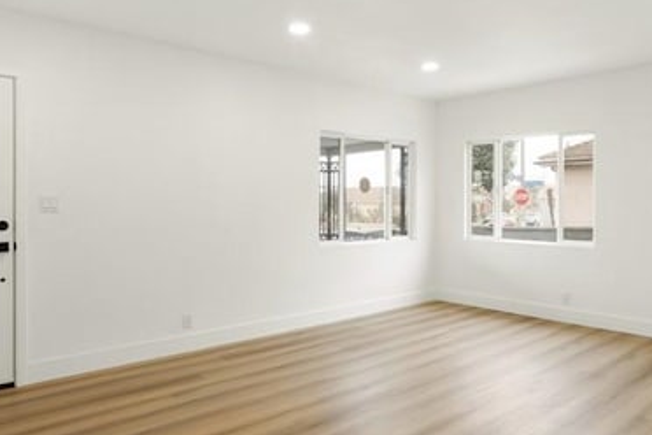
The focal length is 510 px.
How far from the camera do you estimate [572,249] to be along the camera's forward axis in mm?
5803

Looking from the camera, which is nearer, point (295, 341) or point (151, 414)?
point (151, 414)

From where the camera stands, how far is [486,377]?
408cm

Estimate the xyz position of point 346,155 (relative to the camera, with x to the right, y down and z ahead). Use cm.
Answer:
(26, -78, 634)

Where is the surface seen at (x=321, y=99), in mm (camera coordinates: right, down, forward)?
(-45, -1363, 5842)

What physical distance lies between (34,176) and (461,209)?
16.4ft

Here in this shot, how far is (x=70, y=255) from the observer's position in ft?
13.7

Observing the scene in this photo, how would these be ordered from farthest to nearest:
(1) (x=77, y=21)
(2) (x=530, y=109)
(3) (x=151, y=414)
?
(2) (x=530, y=109)
(1) (x=77, y=21)
(3) (x=151, y=414)

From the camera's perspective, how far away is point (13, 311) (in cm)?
395

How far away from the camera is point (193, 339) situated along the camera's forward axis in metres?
4.85

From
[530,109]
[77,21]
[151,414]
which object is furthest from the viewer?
[530,109]

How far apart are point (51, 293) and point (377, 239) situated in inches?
149

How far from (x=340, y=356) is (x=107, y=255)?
2183 millimetres

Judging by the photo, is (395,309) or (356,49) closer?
(356,49)

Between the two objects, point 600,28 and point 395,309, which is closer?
point 600,28

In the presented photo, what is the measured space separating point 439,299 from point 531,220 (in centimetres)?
167

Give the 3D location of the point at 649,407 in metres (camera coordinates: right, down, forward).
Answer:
(2.18, 1.27, 3.48)

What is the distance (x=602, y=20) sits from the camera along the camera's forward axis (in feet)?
12.9

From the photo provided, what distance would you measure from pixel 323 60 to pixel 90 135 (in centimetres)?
231

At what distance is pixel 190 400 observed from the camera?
365 cm

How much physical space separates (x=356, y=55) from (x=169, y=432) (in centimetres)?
360

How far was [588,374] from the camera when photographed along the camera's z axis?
13.5ft

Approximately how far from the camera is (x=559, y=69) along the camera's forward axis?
5.40 metres
